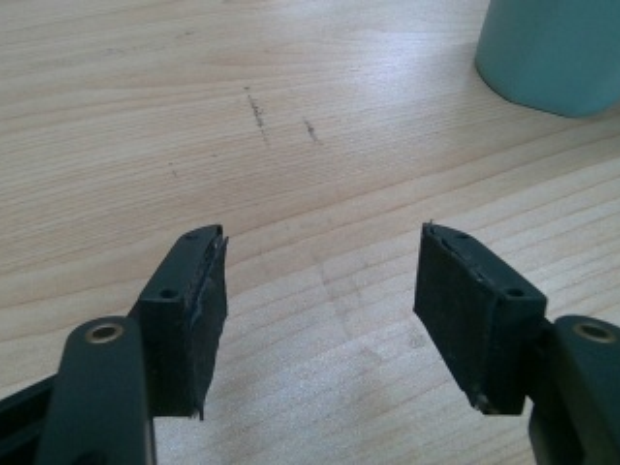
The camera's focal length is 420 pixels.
Depth comparison between the cup and the spot at pixel (247, 438): which is farther? -> the cup
